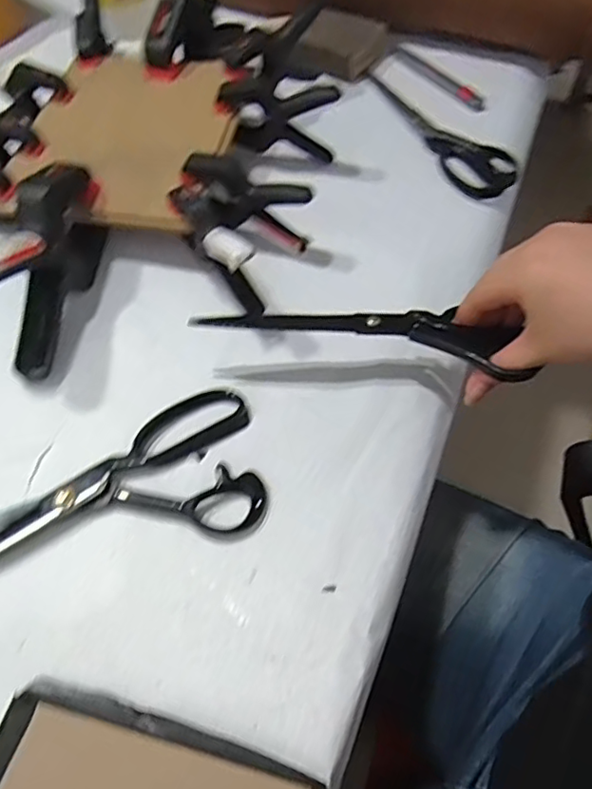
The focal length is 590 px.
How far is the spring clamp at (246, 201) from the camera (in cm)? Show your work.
Opposite edges: (180, 180), (311, 201)
Real size ≈ 10.6 cm
Apparent size = √((311 − 180)² + (201 − 180)²) = 133 px
Depth = focal length × real size ÷ apparent size = 590 × 10.6 ÷ 133 = 47.0 cm
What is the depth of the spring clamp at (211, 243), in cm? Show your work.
Opposite edges: (173, 191), (265, 311)
Real size ≈ 11.7 cm
Apparent size = √((265 − 173)² + (311 − 191)²) = 151 px
Depth = focal length × real size ÷ apparent size = 590 × 11.7 ÷ 151 = 45.7 cm
